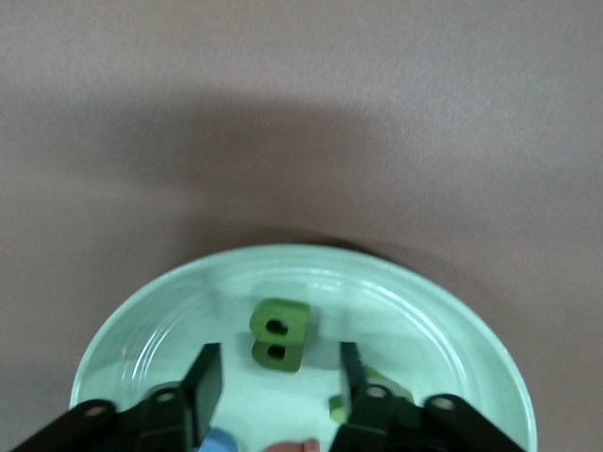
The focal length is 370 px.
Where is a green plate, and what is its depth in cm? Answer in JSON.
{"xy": [415, 333], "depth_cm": 15.8}
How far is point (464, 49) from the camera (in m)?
0.132
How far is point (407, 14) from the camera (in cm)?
13.1
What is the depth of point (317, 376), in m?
0.168
